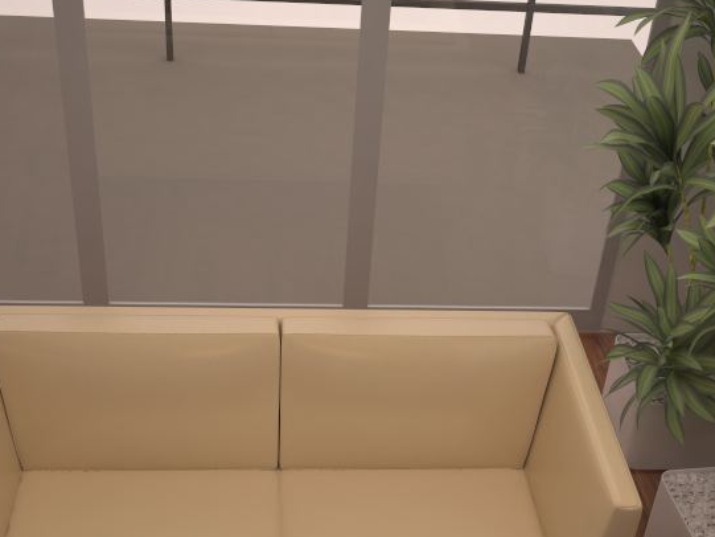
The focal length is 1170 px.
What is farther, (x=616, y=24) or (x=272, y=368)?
(x=616, y=24)

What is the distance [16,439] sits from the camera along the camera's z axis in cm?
335

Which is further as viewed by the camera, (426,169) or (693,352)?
(426,169)

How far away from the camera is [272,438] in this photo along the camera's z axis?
3413 mm

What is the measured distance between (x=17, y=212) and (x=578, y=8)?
214cm

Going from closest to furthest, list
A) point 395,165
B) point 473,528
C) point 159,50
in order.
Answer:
1. point 473,528
2. point 159,50
3. point 395,165

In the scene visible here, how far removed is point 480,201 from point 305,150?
2.29 feet

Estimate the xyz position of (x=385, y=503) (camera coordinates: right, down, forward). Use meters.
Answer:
(0.08, 0.68, 3.33)

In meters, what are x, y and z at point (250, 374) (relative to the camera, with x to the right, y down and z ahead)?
(-0.30, 0.30, 3.31)

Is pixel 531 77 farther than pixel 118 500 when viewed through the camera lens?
Yes

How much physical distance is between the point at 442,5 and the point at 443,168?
0.61 metres

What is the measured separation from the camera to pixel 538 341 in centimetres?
336

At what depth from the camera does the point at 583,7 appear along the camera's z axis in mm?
4111

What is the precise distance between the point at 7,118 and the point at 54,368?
1.28 m

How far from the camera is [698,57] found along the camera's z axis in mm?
4246

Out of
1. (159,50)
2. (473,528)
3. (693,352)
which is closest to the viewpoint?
(473,528)

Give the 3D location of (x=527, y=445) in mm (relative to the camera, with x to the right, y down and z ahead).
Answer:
(517, 534, 3496)

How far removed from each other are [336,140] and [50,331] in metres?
1.47

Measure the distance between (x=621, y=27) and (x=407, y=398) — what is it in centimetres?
164

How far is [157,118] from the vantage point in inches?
166

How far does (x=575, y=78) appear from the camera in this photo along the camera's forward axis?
425cm

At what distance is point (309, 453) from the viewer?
3.43 meters

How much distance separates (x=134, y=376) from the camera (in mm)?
3269
